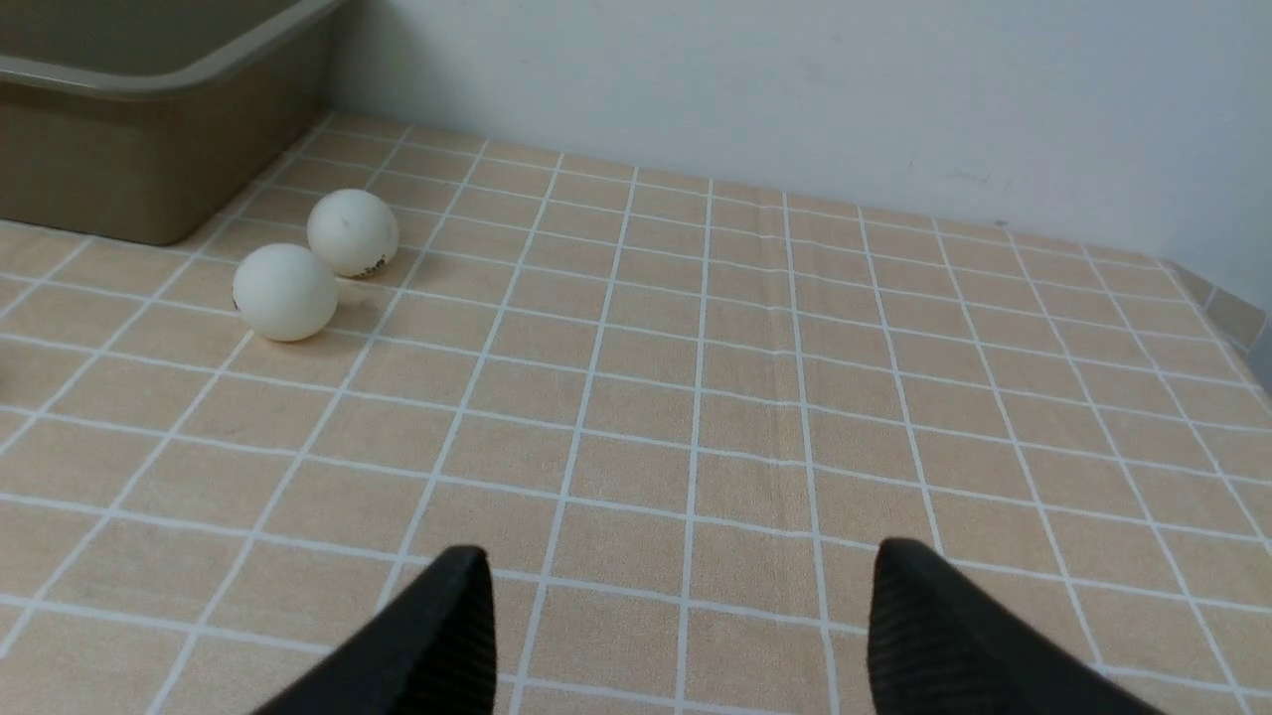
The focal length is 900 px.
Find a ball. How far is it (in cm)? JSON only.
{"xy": [351, 229], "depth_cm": 40.0}
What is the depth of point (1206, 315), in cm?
58.1
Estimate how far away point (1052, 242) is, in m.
0.581
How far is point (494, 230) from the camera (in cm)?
48.0
